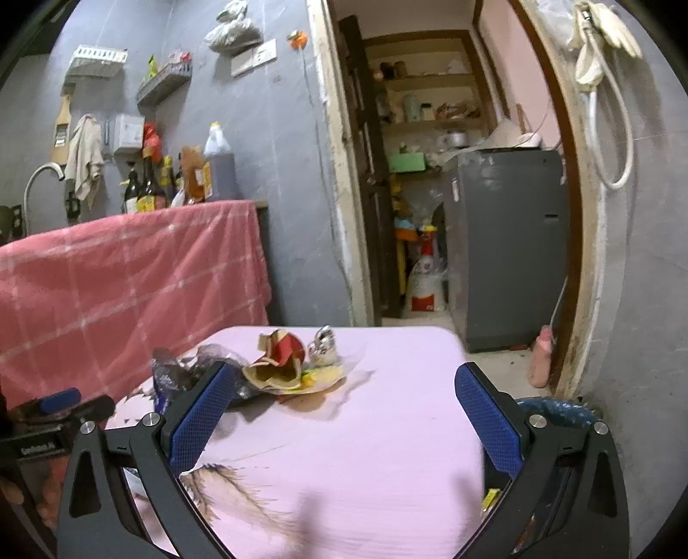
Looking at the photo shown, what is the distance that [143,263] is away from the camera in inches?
13.35

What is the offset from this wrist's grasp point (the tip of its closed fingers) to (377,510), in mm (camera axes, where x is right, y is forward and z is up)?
(24, 3, -117)

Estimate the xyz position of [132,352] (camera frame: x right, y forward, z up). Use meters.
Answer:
(-0.328, 0.310, -0.103)

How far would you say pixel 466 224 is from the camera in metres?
0.892

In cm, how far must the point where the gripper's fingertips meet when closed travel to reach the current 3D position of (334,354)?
20.1

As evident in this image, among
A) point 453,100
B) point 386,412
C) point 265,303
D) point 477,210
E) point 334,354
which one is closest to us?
point 386,412

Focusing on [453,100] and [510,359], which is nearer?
[510,359]

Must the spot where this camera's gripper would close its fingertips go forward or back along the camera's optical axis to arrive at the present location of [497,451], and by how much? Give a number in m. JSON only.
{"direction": "back", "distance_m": 0.066}

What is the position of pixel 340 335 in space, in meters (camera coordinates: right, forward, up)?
(-0.001, 0.415, -0.076)

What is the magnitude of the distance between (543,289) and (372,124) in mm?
1234

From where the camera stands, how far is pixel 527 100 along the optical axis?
0.848 metres

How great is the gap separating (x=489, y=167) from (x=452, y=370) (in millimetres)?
861

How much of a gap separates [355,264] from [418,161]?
121.1 cm

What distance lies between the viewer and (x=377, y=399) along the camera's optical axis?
0.839ft

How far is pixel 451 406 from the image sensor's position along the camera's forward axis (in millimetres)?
221

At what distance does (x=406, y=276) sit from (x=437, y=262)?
0.223m

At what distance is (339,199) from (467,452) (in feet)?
2.031

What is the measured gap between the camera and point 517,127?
3.377ft

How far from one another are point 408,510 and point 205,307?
1.595ft

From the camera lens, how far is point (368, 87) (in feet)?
4.194

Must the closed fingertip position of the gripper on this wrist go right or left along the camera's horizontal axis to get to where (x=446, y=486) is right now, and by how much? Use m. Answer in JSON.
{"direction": "right", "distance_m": 0.074}

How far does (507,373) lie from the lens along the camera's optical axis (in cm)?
86.3

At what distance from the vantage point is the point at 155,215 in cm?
36.1

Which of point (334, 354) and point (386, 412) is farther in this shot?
point (334, 354)

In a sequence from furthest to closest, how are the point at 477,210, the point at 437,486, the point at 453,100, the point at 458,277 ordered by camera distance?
the point at 453,100 > the point at 458,277 > the point at 477,210 > the point at 437,486

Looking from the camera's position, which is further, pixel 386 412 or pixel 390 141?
pixel 390 141

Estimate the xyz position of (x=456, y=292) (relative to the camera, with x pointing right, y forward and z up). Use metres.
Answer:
(0.563, 1.217, -0.026)
